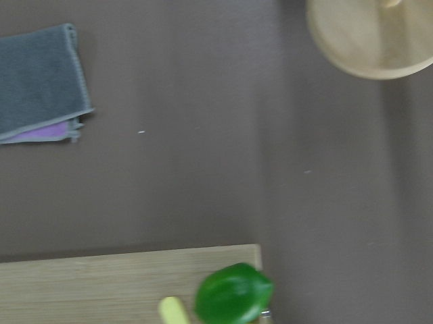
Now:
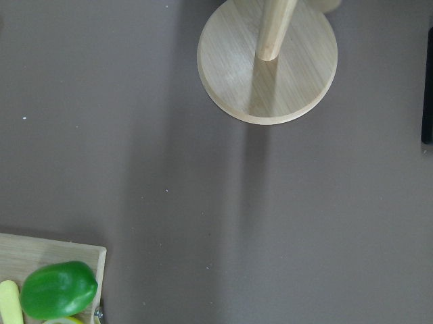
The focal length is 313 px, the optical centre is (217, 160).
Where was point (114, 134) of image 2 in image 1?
[235, 125]
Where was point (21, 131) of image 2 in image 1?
[139, 144]
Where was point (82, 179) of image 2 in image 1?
[213, 178]
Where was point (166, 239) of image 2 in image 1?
[319, 224]
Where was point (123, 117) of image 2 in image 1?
[241, 105]
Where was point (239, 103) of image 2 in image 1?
[370, 60]
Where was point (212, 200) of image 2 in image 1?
[360, 173]
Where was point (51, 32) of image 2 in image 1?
[145, 35]
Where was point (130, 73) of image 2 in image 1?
[237, 57]
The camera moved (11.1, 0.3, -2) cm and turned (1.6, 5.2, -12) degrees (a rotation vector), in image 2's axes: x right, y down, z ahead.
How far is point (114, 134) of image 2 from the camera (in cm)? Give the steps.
Same point in image 1: (235, 125)
Lens distortion: small
With the camera's turn undone = (235, 125) rotated by (-1.6, -5.2, 12) degrees = (213, 135)
Parallax in x = 213 - 114 = 99 px
Pixels from centre = 213 - 217 = -4 px
Depth = (focal length · move right - pixels from centre · move ahead) / parallax = (313 · 11.1 - (-4) · (-2)) / 99 = (3474.3 - 8) / 99 = 3466.3 / 99 = 35.0 cm
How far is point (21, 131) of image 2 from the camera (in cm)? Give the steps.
Same point in image 1: (139, 144)
Lens distortion: small
With the camera's turn undone = (139, 144) rotated by (-1.6, -5.2, 12) degrees = (113, 133)
Parallax in x = 113 - 21 = 92 px
Pixels from centre = 113 - 217 = -104 px
Depth = (focal length · move right - pixels from centre · move ahead) / parallax = (313 · 11.1 - (-104) · (-2)) / 92 = (3474.3 - 208) / 92 = 3266.3 / 92 = 35.5 cm
